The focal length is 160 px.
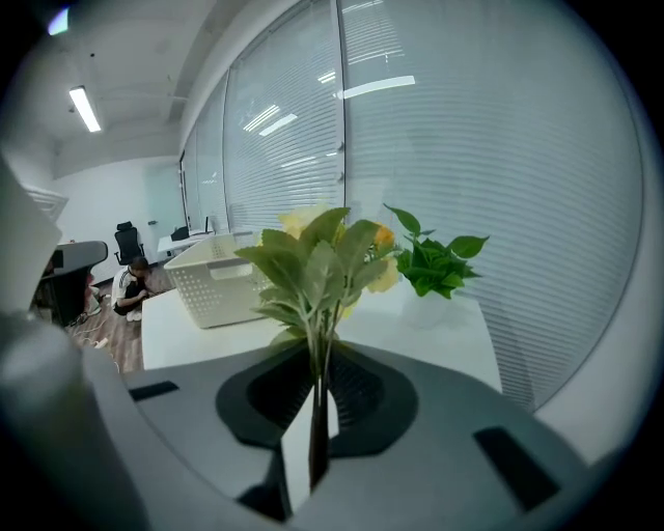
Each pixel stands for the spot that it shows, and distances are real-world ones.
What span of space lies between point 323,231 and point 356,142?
0.515 m

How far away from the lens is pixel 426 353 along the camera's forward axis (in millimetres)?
220

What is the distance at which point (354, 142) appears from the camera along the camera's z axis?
1.439ft

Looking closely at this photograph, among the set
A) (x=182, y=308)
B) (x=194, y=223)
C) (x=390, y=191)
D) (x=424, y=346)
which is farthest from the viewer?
(x=194, y=223)

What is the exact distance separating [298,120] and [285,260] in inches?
29.56

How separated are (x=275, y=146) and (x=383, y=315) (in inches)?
33.31

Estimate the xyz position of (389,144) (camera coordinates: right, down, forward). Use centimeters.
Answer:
(19.5, -36.0, 38.2)

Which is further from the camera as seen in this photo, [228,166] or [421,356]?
[228,166]

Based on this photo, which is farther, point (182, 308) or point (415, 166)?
point (415, 166)

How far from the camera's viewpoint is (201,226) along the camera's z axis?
186.9cm

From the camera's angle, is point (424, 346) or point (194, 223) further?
point (194, 223)

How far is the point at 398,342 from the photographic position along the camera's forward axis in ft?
0.820

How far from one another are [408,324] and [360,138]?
554 mm

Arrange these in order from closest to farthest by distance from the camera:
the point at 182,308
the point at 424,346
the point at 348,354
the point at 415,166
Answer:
the point at 348,354
the point at 424,346
the point at 182,308
the point at 415,166

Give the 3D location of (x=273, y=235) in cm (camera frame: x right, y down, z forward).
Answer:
(-3.6, -2.0, 10.5)

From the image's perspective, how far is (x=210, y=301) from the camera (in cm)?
24.7

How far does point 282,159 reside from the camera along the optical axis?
2.098 feet

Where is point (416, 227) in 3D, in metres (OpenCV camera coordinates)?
(0.168, -0.068, 0.258)

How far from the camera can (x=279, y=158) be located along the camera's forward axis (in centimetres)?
64.9

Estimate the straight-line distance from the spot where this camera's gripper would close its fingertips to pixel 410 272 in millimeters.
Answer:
203

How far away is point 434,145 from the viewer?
31.3 centimetres

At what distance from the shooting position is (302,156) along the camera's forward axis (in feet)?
1.874

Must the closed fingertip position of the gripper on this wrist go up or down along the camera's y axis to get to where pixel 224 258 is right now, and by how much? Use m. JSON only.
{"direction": "up", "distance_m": 0.063}

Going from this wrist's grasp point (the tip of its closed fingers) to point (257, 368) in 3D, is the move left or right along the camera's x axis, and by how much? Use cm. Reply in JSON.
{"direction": "left", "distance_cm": 2.8}

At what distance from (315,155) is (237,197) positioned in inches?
29.85

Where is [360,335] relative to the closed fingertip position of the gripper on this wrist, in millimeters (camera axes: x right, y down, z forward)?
(74, 80, 168)

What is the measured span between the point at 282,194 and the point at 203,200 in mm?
1576
